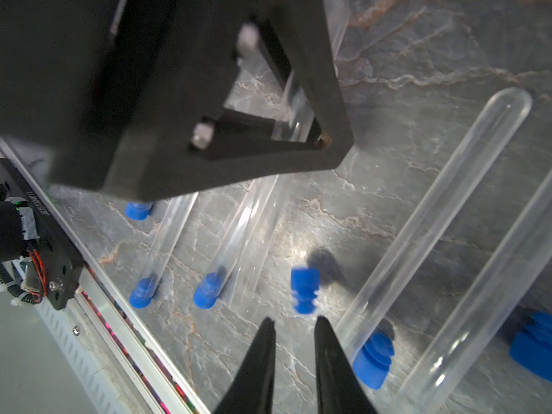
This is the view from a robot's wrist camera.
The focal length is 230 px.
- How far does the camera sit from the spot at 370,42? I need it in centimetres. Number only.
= 11.0
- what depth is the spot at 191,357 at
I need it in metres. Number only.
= 0.189
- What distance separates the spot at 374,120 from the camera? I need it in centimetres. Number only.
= 11.2
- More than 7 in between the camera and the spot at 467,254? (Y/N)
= N.
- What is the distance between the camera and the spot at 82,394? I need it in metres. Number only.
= 0.273
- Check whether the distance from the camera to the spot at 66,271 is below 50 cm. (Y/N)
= Y.
